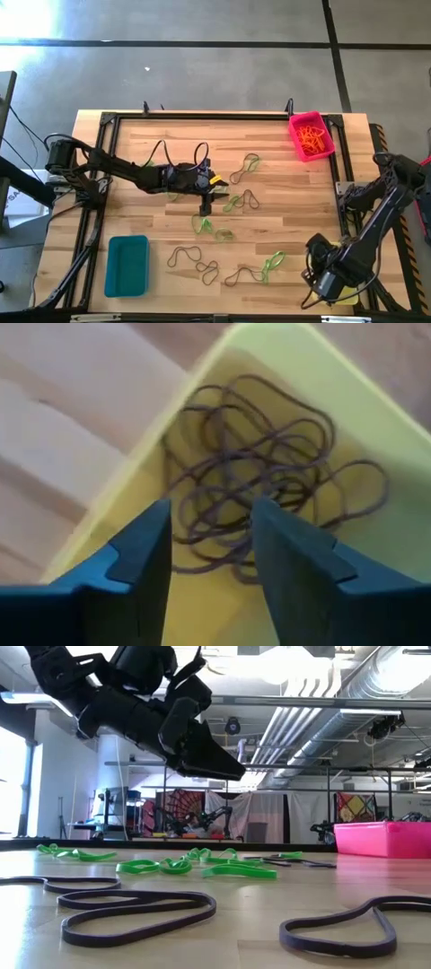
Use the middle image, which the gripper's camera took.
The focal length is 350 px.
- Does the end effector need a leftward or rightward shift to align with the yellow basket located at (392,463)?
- Right
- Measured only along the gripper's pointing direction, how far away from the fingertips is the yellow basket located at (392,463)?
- 6.2 centimeters
